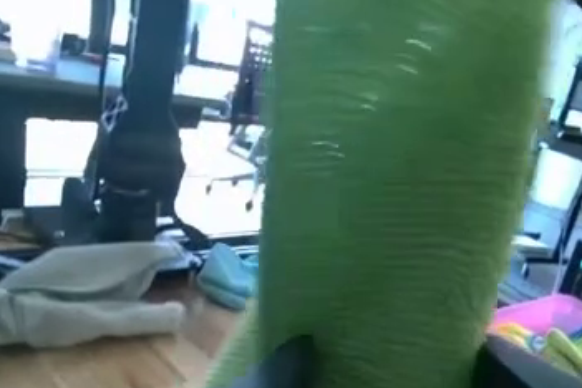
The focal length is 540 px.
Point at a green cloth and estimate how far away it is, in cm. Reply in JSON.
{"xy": [410, 47], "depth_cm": 9.1}
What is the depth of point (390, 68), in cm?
9.2
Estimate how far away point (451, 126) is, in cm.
9.2
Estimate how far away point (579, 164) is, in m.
3.472
